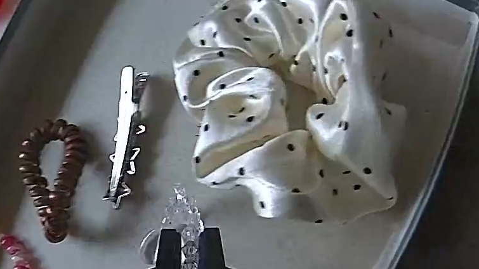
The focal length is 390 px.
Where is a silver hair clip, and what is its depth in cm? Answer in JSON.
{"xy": [134, 81], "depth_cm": 17.4}
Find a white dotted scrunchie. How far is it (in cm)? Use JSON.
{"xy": [324, 167], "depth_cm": 10.9}
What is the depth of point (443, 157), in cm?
9.9
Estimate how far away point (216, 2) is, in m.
0.177
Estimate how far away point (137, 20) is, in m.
0.196
